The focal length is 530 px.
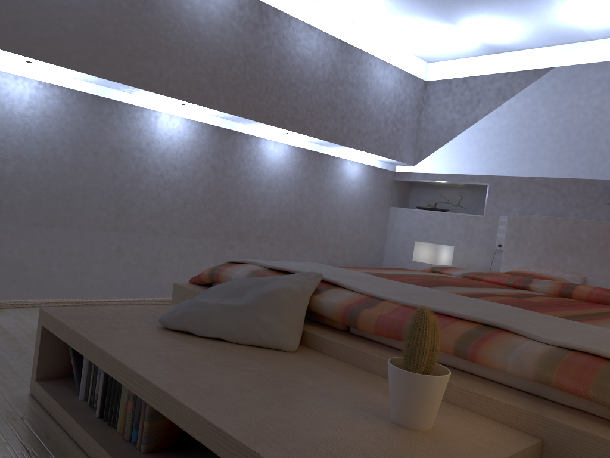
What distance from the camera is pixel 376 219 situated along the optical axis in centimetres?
521

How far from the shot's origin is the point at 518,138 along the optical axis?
175 inches

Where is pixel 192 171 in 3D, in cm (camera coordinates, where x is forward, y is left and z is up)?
(374, 80, 41)

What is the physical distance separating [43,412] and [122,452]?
0.48 metres

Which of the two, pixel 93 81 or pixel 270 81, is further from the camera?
pixel 270 81

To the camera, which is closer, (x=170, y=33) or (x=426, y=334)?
(x=426, y=334)

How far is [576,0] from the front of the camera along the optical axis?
3473 millimetres

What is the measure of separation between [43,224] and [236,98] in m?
1.49

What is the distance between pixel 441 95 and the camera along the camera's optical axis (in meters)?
5.02

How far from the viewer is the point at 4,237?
117 inches

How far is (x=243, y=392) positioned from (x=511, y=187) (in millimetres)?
3779

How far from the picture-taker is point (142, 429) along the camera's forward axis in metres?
1.43

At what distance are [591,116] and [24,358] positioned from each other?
4.09 m

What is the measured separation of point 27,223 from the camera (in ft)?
9.99

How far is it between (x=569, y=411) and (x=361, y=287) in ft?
2.80

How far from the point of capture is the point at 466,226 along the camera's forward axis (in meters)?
4.73

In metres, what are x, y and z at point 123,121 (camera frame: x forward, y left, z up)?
(3.37, 1.16, 0.69)

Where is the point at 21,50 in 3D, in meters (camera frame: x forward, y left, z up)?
(2.73, 1.47, 0.92)

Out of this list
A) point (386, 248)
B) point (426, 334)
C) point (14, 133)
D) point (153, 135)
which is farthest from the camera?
point (386, 248)

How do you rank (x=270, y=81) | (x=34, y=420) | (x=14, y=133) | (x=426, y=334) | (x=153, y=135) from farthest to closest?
(x=270, y=81) > (x=153, y=135) > (x=14, y=133) > (x=34, y=420) > (x=426, y=334)

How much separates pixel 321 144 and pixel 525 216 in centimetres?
177

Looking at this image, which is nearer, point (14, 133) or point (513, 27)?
point (14, 133)

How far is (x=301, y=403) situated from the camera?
1.25 m
